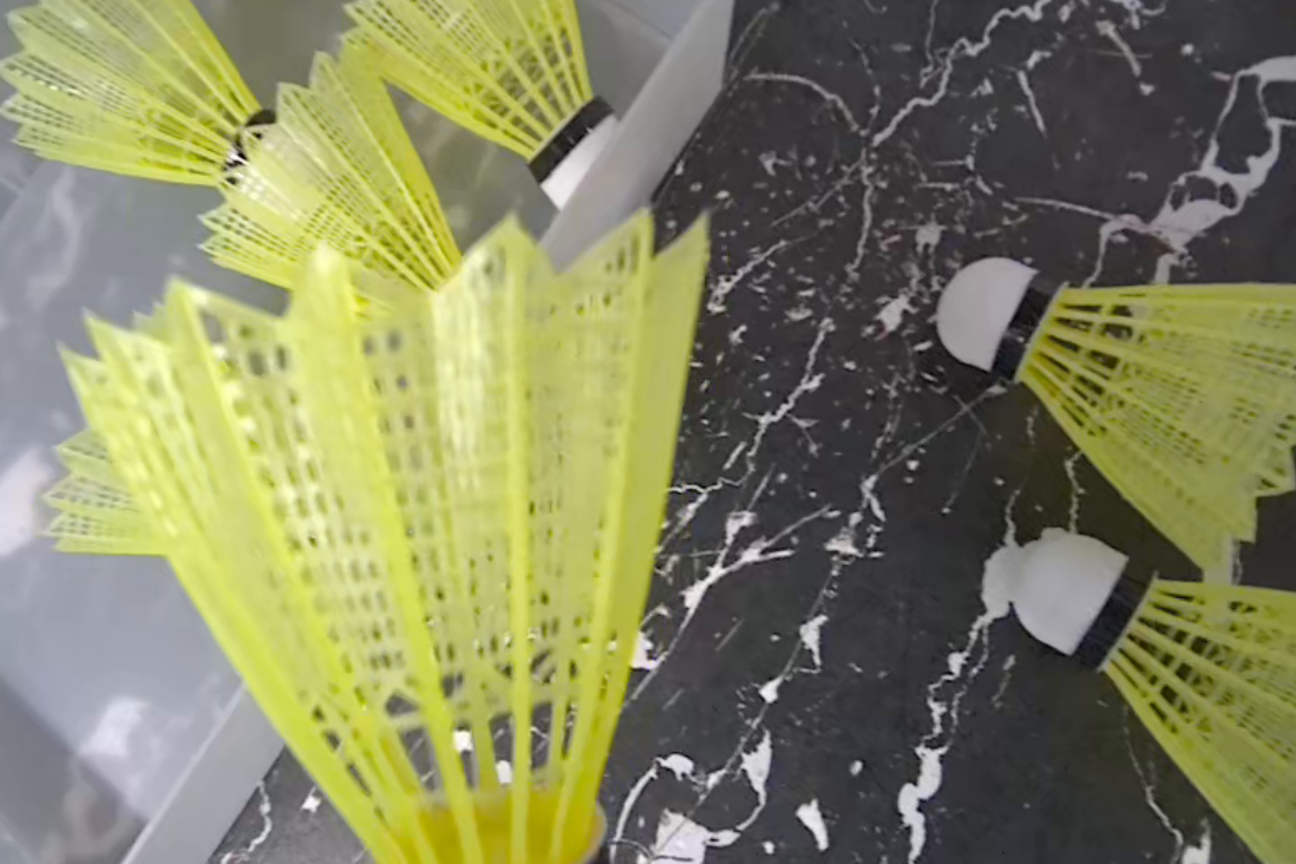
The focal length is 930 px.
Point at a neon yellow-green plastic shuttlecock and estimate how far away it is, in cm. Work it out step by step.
Pixel: (139, 101)
Opposite edges: (25, 147), (200, 16)
Apparent size = sqrt((200 - 25)^2 + (147 - 16)^2) = 219 px
Real size ≈ 5.9 cm
Distance from the camera = focal length * real size / apparent size = 930 * 5.9 / 219 = 25.1 cm
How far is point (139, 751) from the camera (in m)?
0.264
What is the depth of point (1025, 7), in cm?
25.6
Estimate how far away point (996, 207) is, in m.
0.249
